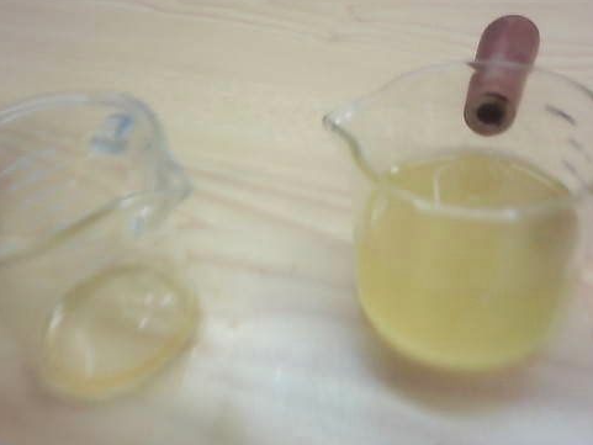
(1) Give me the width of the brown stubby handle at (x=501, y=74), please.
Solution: It measures about 1.8 cm.
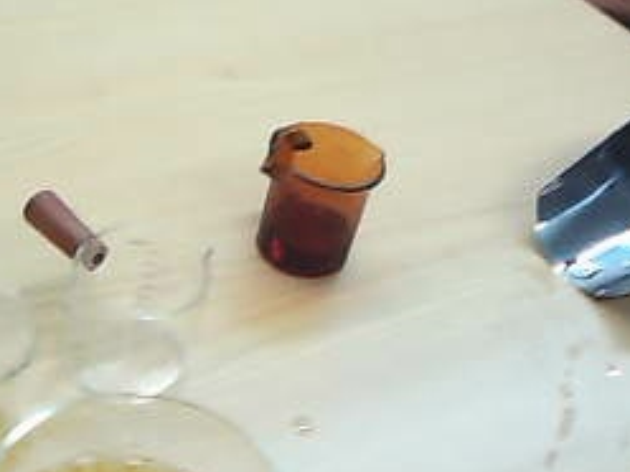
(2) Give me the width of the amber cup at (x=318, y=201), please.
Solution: It measures about 4.9 cm.
